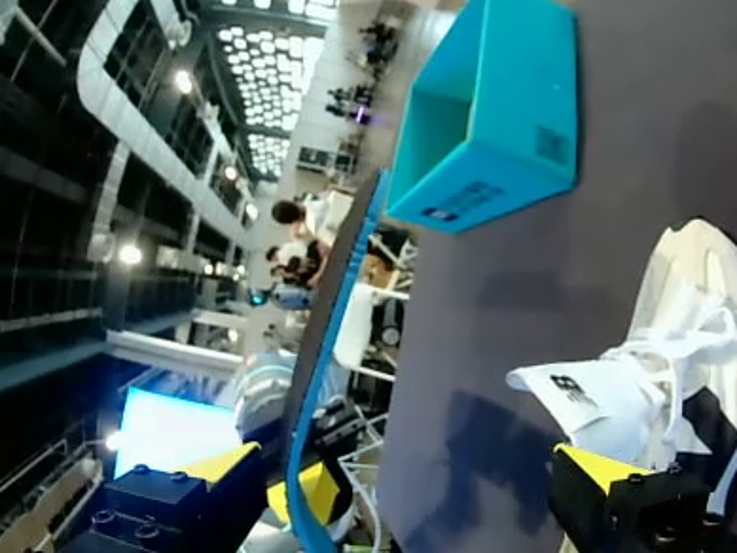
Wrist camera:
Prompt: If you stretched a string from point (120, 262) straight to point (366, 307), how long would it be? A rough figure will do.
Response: The distance is about 601 cm.

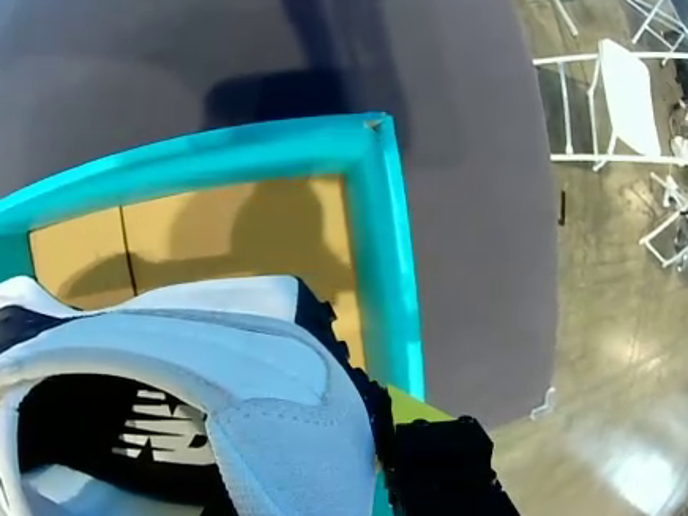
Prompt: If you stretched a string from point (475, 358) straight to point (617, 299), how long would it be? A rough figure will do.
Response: The distance is about 164 cm.

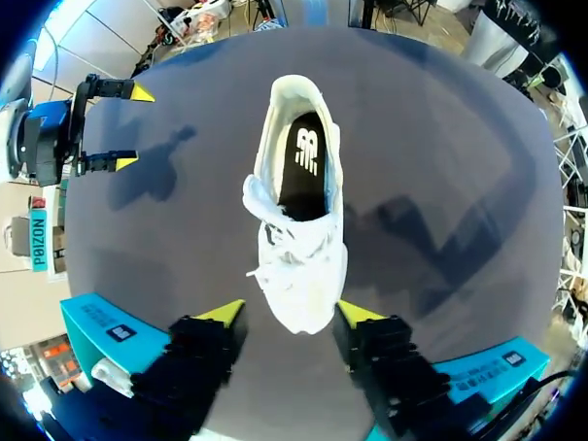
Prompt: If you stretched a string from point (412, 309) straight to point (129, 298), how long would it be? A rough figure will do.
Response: The distance is about 55 cm.

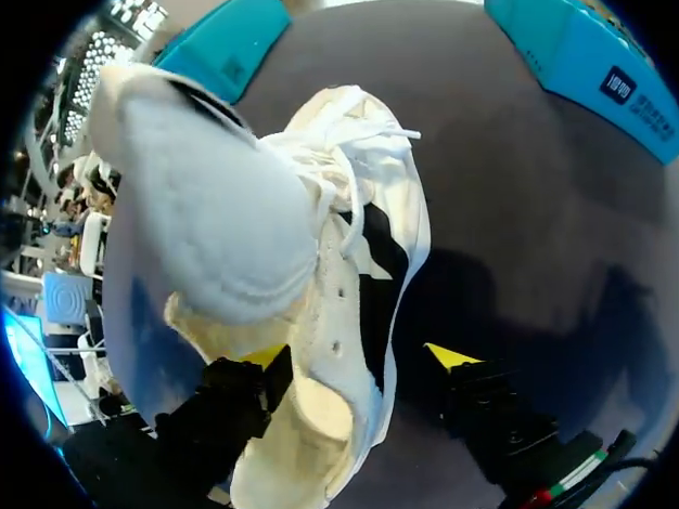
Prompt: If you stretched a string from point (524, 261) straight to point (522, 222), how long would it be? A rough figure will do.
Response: The distance is about 3 cm.

